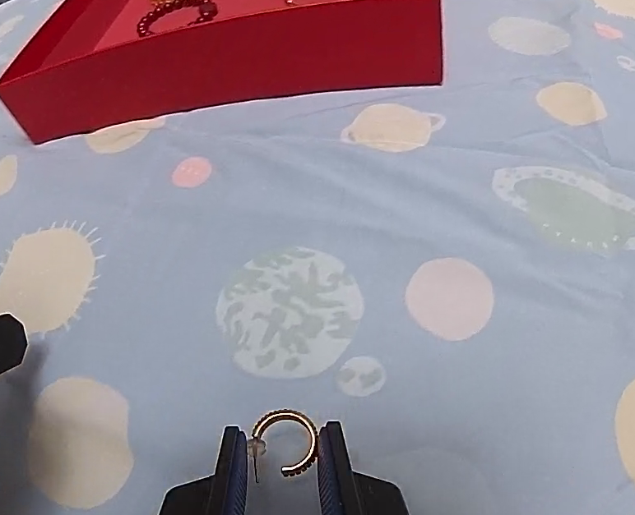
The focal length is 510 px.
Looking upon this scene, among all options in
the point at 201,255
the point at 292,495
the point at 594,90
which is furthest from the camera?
the point at 594,90

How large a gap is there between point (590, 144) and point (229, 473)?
0.639 feet

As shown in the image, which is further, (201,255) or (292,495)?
(201,255)

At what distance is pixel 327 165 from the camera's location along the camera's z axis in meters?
0.21

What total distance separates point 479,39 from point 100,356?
247 millimetres

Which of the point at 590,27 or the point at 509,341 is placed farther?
the point at 590,27

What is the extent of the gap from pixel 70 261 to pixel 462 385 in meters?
0.17

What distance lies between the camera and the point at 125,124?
0.26 meters

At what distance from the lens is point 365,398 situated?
0.15 m

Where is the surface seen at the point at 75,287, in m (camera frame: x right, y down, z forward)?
(-0.102, 0.011, 0.198)

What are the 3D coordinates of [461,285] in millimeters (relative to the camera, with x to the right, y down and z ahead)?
(49, 9, 168)

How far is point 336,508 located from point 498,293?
0.337ft

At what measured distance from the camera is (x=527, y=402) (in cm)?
14.1

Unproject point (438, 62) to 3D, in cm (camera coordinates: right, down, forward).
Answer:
(5.7, -9.2, 22.2)

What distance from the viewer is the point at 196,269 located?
192 millimetres

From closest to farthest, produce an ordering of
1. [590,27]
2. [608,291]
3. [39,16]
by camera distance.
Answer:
[608,291] < [590,27] < [39,16]

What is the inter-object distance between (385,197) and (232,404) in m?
0.10

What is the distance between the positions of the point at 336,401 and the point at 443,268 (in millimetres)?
60

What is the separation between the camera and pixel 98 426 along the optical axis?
0.16 meters

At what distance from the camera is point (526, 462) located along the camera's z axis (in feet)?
0.43

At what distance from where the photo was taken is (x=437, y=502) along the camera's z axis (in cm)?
12.8

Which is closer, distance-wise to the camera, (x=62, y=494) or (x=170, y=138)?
(x=62, y=494)

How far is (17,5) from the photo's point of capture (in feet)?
1.66
